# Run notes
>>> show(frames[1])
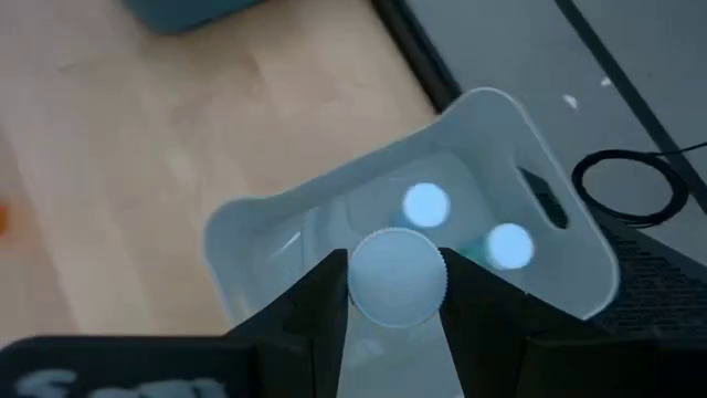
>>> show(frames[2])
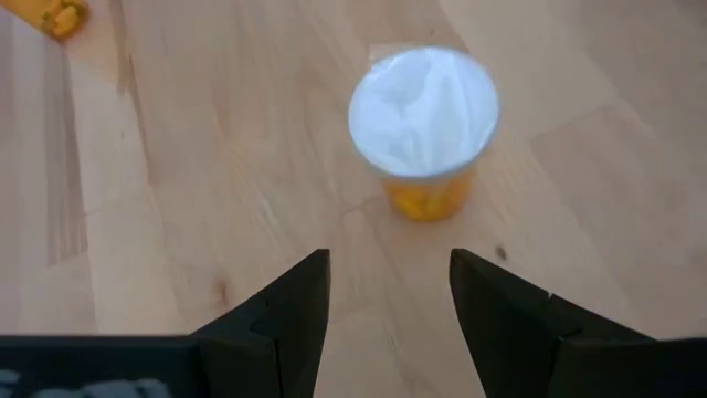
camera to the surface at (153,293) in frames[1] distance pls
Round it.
approximately 10 in

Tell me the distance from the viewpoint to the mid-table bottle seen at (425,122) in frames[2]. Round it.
approximately 4 in

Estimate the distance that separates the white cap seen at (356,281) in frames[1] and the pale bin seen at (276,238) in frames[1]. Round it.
approximately 7 in

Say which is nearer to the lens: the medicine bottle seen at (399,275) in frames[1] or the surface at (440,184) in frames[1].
the medicine bottle seen at (399,275) in frames[1]

